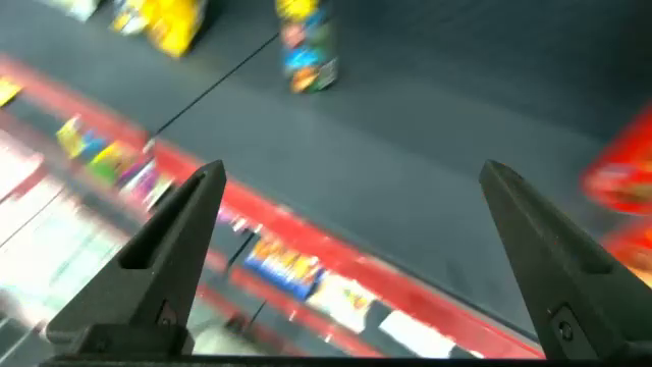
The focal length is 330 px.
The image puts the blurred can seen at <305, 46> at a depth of 38.9 centimetres.
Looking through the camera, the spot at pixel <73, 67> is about 49.9 centimetres away.
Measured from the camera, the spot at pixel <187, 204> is 9.5 centimetres away.
